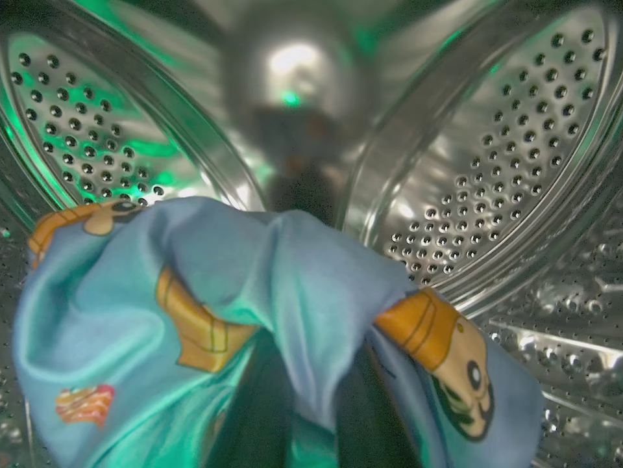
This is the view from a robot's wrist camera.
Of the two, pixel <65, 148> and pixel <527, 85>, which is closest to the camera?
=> pixel <527, 85>
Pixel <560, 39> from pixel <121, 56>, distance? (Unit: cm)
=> around 33 centimetres
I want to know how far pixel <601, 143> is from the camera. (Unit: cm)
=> around 24 centimetres
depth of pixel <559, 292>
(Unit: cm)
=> around 26 centimetres
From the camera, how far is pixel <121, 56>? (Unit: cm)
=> around 23 centimetres
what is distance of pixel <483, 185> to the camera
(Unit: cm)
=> around 28 centimetres
